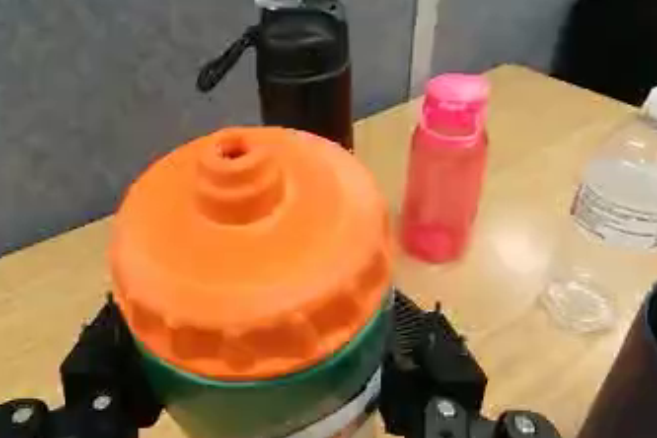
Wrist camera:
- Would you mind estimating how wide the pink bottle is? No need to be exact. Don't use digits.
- six centimetres
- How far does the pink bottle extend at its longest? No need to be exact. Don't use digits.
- eighteen centimetres
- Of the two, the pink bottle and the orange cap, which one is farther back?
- the pink bottle
